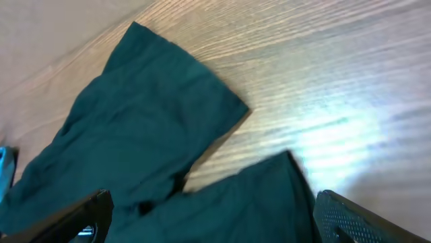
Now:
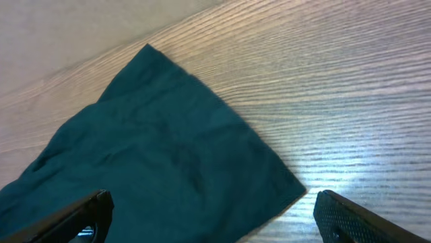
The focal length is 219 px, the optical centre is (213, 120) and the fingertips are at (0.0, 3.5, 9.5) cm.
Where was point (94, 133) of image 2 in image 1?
[104, 99]
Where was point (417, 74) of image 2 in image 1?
[321, 19]
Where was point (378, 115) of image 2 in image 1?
[296, 52]
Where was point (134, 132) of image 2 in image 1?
[133, 93]
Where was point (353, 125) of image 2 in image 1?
[281, 62]
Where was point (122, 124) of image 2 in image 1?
[123, 88]
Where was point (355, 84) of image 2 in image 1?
[283, 32]
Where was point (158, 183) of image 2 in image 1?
[154, 125]
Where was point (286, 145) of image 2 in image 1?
[239, 83]
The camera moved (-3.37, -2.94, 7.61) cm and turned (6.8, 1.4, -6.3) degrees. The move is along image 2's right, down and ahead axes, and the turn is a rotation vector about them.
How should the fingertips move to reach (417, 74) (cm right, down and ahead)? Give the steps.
Match in image 1: (321, 19)
Lens distortion: small
With the camera's turn undone = (321, 19) rotated by (-6.8, -1.4, 6.3) degrees = (319, 61)
Disparity in x = 319 - 417 = -98 px
Pixels from centre = 319 - 213 = 106 px
Depth = (focal length * move right - pixels from centre * move ahead) / disparity = (219 * (-3.37) - 106 * 7.61) / (-98) = (-738.03 - 806.66) / (-98) = -1544.69 / (-98) = 15.8 cm
Right of the camera ≈ 14.9 cm
Down from the camera ≈ -3.3 cm
Offset = (right, down, depth) - fingertips = (14.9, -3.3, 15.8) - (0.0, 3.5, 9.5) = (14.9, -6.8, 6.3) cm
Is that point where the fingertips would close? no
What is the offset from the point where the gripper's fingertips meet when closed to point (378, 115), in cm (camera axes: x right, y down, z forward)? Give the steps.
Match in image 1: (296, 52)
Lens distortion: small
With the camera's turn undone = (296, 52) rotated by (-6.8, -1.4, 6.3) degrees = (293, 89)
Disparity in x = 293 - 378 = -85 px
Pixels from centre = 293 - 213 = 80 px
Depth = (focal length * move right - pixels from centre * move ahead) / disparity = (219 * (-3.37) - 80 * 7.61) / (-85) = (-738.03 - 608.8) / (-85) = -1346.83 / (-85) = 15.8 cm
Right of the camera ≈ 12.1 cm
Down from the camera ≈ -0.4 cm
Offset = (right, down, depth) - fingertips = (12.1, -0.4, 15.8) - (0.0, 3.5, 9.5) = (12.1, -3.9, 6.3) cm
Is that point where the fingertips would close? no
